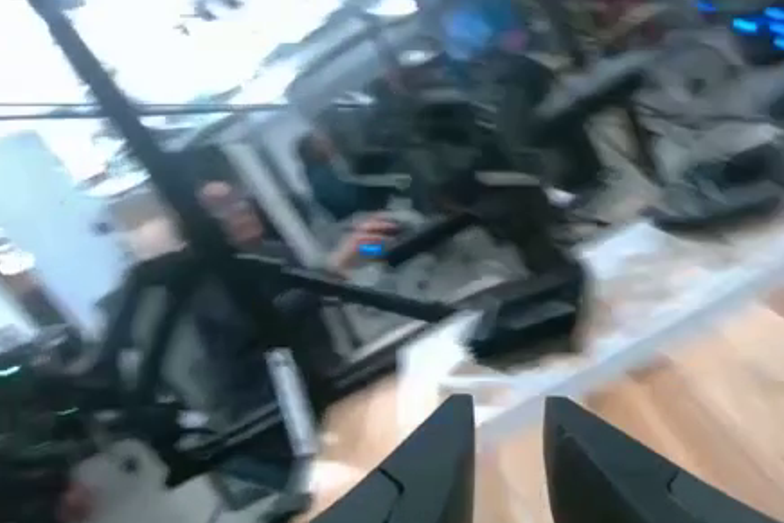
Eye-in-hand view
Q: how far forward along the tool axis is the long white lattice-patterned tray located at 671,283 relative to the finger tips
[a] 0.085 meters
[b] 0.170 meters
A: [b]
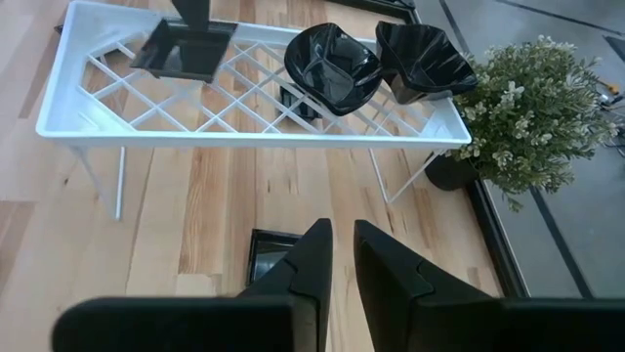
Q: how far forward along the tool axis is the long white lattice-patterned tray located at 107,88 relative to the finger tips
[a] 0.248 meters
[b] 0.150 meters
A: [b]
